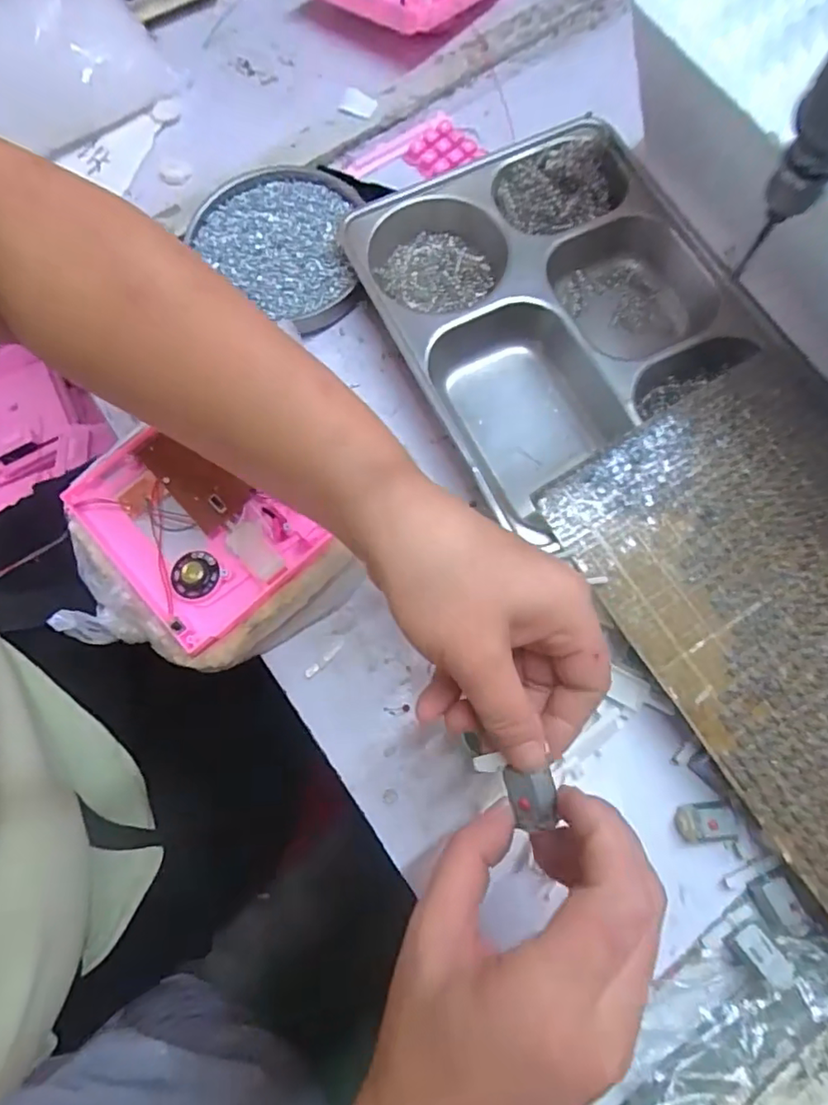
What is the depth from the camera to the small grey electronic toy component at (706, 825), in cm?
31.8
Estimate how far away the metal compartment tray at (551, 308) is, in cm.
40.2
